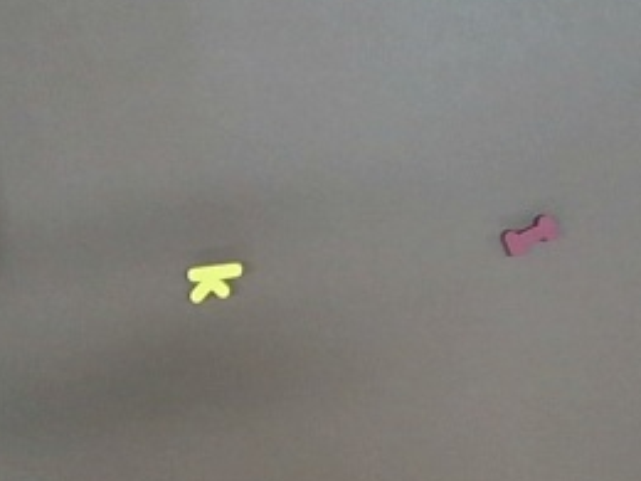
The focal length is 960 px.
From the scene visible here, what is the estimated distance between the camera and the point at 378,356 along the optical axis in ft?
2.008

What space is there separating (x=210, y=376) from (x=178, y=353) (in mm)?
25

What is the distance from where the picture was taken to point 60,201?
0.595 metres

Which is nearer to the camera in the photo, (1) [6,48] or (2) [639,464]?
(1) [6,48]

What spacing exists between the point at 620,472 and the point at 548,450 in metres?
0.050

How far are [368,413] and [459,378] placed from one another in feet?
0.206

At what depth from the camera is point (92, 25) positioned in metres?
0.576

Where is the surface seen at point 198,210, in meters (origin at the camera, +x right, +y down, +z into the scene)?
(-0.075, -0.019, 0.596)

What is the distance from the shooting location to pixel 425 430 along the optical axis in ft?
2.035

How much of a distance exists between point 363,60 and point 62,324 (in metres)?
0.251

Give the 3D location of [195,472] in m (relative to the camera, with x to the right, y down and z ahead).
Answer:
(-0.080, 0.149, 0.625)

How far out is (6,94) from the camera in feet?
1.915

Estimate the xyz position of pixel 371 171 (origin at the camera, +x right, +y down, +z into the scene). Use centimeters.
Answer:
(3.2, -4.3, 59.1)

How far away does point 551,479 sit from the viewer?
626mm

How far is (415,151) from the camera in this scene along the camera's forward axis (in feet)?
1.933

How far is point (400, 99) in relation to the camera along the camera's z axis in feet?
1.915

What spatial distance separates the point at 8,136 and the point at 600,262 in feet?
1.237

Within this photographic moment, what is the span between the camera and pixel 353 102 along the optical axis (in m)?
0.584

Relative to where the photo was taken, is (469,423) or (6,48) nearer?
(6,48)

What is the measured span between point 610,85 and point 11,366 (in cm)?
41.5
